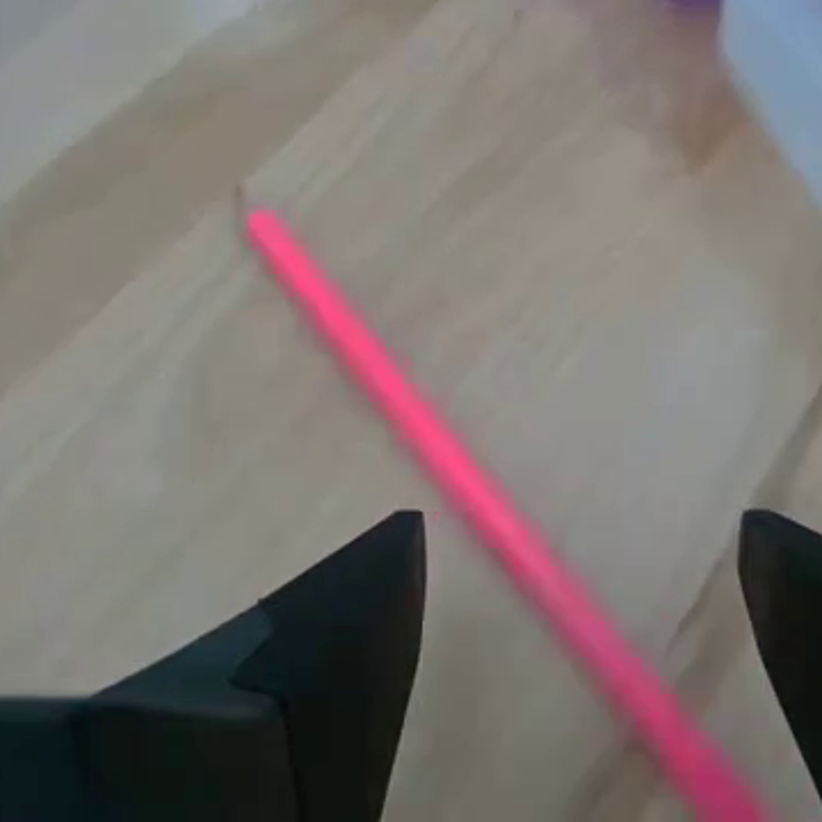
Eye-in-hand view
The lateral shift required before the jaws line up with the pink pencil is 16 mm to the right.
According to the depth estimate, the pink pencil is 111 mm from the camera.
